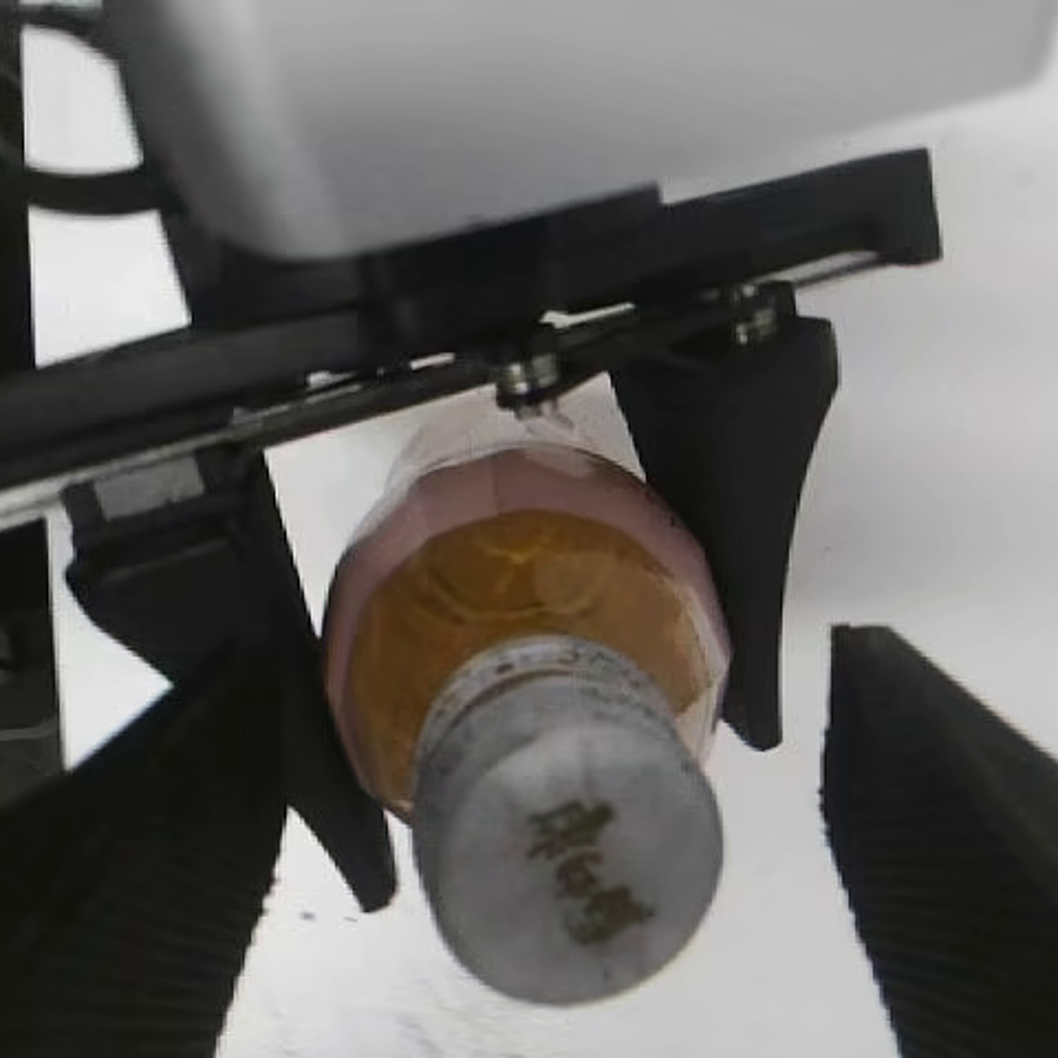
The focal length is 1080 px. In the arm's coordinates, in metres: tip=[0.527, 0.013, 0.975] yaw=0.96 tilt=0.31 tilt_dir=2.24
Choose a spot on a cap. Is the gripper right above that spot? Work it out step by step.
Cap: pixel (563, 851)
Where the gripper would land: (563, 715)
Offset right in the image ≈ -0.003 m
Offset up in the image ≈ -0.006 m
Image right, in the arm's axes = (cos(yaw), sin(yaw)) = (cos(0.96), sin(0.96)) = (0.574, 0.819)
Image up, in the arm's axes = (-sin(yaw), cos(yaw)) = (-0.819, 0.574)
Move = offset right × image right + offset up × image up = -0.003 × (0.574, 0.819) + (-0.006) × (-0.819, 0.574) = (0.003, -0.006) m
Goal = tip + move = (0.527, 0.013) + (0.003, -0.006) = (0.530, 0.007) m
Distance to move = √(0.003² + (-0.006)²) = 0.007 m
Lined up (within 0.02 m)? 0.007 < 0.02, so yes
